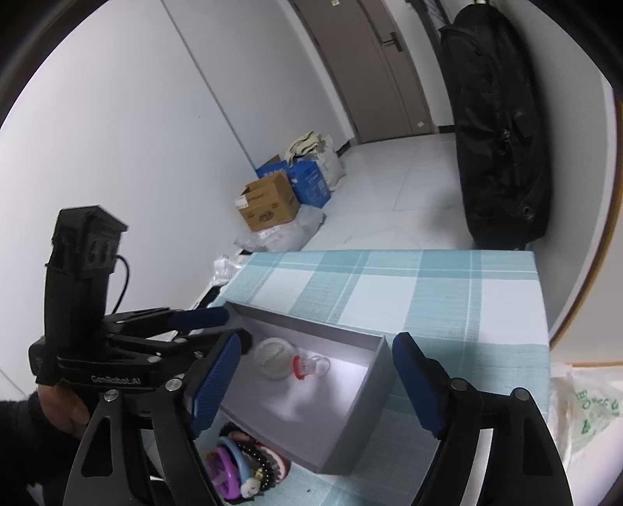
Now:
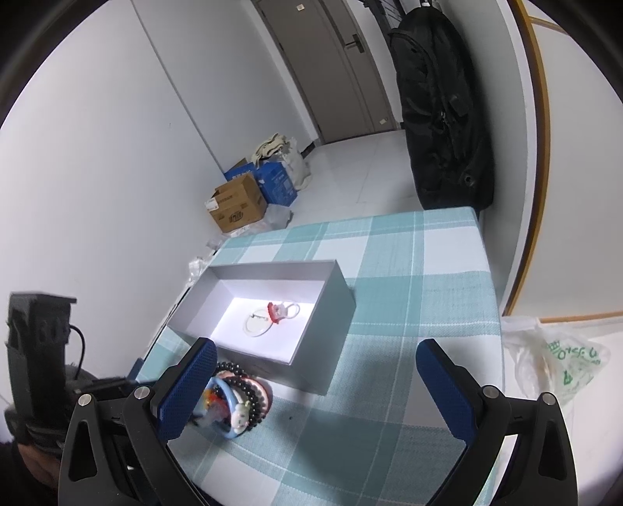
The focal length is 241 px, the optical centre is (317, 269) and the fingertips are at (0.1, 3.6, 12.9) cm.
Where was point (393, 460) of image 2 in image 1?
out of view
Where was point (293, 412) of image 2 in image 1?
[312, 485]
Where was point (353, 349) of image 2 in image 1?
[388, 430]
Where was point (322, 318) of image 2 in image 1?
[363, 408]
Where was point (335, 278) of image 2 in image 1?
[381, 359]
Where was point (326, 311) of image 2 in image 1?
[367, 398]
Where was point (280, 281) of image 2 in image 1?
[314, 336]
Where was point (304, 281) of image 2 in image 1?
[343, 344]
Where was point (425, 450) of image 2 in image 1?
out of view
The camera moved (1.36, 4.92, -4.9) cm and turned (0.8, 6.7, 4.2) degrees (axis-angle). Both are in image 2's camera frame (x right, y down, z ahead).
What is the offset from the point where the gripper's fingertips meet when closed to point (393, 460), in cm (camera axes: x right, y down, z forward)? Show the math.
In image 1: out of view, so can't triangulate
Depth by eye ≈ 11.9 cm
Right of the camera ≈ 5.1 cm
Down from the camera ≈ 13.0 cm
From the fingertips = (right, down, depth) − fingertips = (5.1, 13.0, 11.9) − (0.1, 3.6, 12.9) = (5.0, 9.4, -1.0) cm
Between the fingers? no
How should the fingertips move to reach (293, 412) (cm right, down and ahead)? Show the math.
In image 1: (312, 485)
Lens distortion: too large to triangulate
Depth by eye ≈ 17.5 cm
Right of the camera ≈ -2.0 cm
Down from the camera ≈ 11.9 cm
From the fingertips = (right, down, depth) − fingertips = (-2.0, 11.9, 17.5) − (0.1, 3.6, 12.9) = (-2.1, 8.3, 4.6) cm
Between the fingers? no
